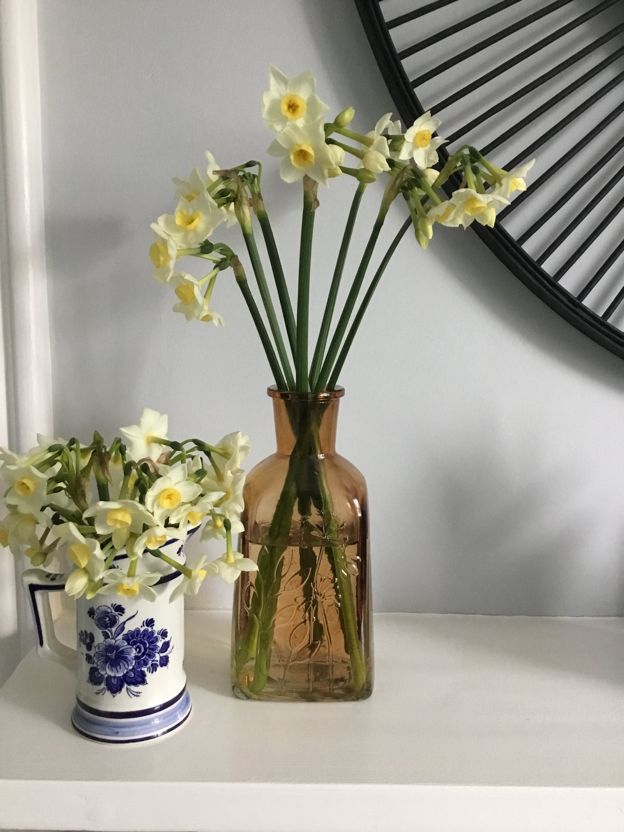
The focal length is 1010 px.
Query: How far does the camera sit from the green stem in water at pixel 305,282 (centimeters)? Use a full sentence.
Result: The distance between the lens and the green stem in water at pixel 305,282 is 63.5 centimeters.
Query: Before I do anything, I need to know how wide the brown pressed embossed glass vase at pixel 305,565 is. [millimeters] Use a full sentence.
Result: A gripper closing on the brown pressed embossed glass vase at pixel 305,565 needs an opening of about 80 millimeters.
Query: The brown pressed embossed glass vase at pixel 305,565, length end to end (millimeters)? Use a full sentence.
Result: The span of the brown pressed embossed glass vase at pixel 305,565 along its longest direction is 198 millimeters.
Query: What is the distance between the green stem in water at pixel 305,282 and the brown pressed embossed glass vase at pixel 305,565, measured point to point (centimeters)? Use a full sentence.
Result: The green stem in water at pixel 305,282 and the brown pressed embossed glass vase at pixel 305,565 sit about 18.1 centimeters from each other.
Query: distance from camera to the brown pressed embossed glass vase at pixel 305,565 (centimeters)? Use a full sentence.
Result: The brown pressed embossed glass vase at pixel 305,565 has a depth from the camera of 65.6 centimeters.
